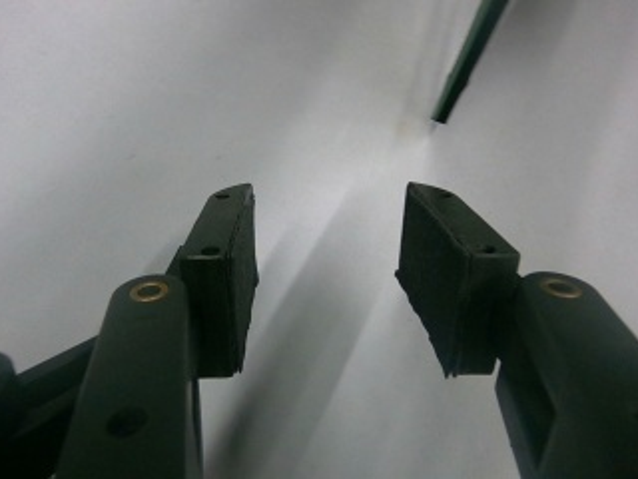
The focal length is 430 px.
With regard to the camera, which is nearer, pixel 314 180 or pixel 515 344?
pixel 515 344

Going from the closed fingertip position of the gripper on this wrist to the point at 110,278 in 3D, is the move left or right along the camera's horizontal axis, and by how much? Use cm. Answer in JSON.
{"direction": "left", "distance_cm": 5.6}

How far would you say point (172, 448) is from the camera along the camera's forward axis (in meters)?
0.048

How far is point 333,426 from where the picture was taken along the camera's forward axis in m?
0.110

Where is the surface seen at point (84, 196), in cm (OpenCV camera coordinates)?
(-6.7, -1.2, 12.1)

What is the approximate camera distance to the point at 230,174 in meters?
0.134

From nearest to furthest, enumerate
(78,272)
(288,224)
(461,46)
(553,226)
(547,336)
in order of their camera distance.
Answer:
(547,336)
(78,272)
(288,224)
(553,226)
(461,46)

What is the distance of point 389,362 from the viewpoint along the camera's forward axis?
0.397ft

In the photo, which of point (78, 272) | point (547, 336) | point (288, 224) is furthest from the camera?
point (288, 224)

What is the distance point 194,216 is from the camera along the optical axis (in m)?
0.124

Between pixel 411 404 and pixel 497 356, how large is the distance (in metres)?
0.042

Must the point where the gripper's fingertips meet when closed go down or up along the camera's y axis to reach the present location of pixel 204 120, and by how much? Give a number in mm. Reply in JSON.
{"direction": "up", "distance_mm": 34}

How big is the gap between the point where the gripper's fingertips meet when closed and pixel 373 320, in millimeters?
36

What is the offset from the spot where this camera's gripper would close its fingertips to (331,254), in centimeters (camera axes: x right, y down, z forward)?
(0.3, 0.9, 2.3)

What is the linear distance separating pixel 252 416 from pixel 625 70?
0.224 m

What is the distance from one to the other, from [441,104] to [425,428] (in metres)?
0.114

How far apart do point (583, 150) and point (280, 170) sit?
0.407ft

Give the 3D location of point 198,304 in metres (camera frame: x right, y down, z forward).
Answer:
(-0.022, 0.012, 0.077)

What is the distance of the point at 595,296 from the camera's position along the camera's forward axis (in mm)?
73

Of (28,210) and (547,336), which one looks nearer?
(547,336)

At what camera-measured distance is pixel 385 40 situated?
6.96 inches

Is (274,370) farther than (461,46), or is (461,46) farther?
(461,46)

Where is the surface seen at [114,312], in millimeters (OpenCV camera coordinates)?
(-33, 12, 69)

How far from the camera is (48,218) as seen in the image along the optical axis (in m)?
0.116

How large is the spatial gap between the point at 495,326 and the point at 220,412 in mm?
68

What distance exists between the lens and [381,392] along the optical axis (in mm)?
117

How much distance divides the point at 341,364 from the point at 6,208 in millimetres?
101
